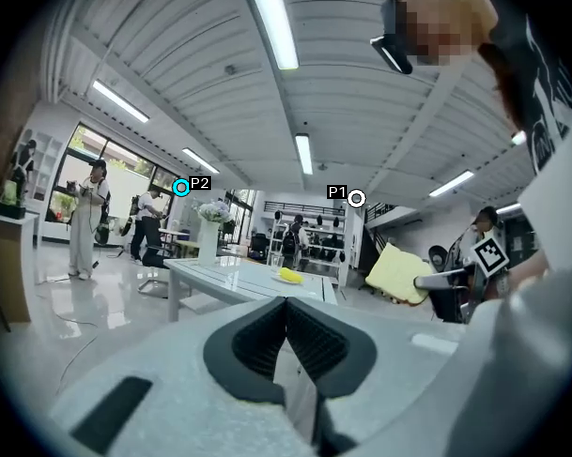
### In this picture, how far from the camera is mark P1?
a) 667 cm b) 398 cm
b) 398 cm

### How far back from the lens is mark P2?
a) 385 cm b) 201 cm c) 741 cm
a) 385 cm

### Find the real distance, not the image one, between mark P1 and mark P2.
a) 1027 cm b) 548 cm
b) 548 cm

